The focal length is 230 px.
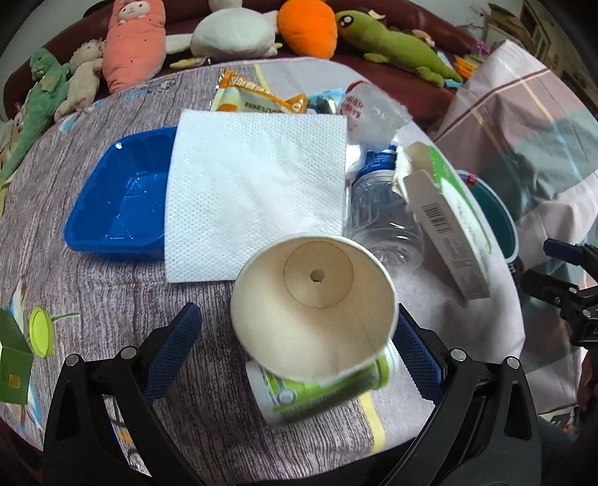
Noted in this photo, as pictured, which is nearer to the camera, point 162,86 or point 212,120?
point 212,120

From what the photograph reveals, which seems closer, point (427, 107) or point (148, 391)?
point (148, 391)

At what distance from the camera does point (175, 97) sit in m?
0.324

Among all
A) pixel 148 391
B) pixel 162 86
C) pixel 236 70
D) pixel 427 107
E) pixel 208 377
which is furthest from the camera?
pixel 427 107

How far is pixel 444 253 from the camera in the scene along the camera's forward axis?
0.161 meters

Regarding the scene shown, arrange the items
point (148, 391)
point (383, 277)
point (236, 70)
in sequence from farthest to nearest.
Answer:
point (236, 70), point (383, 277), point (148, 391)

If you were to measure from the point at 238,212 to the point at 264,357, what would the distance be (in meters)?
0.097

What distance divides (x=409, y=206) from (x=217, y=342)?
173 millimetres

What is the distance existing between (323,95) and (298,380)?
27.9 centimetres

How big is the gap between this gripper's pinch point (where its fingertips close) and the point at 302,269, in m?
0.035

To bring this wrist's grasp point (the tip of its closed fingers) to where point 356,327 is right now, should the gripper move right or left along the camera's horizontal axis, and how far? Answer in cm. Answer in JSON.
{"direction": "right", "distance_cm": 3.5}

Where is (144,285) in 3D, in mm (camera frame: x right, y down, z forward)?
(-125, 36, 163)

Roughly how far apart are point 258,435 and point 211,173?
18.8 cm

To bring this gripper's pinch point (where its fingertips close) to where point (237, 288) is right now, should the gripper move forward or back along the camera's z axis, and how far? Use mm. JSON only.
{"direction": "back", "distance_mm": 35}

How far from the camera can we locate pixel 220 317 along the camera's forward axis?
0.162 meters

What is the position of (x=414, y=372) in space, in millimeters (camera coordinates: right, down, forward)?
(49, 52, 72)

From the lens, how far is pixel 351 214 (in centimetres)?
17.7

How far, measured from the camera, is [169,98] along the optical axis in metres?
0.323

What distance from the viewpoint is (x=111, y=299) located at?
15.2cm

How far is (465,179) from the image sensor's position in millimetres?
408

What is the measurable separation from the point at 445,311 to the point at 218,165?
0.238m

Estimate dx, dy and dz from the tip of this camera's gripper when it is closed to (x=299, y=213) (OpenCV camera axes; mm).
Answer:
(5, -57, 39)

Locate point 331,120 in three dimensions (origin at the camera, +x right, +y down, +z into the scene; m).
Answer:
(0.031, -0.096, 0.162)

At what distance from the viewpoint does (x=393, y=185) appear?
0.485 ft

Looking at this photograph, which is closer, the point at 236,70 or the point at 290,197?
the point at 290,197

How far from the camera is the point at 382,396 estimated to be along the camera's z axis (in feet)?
0.476

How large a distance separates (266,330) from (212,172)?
11.1 cm
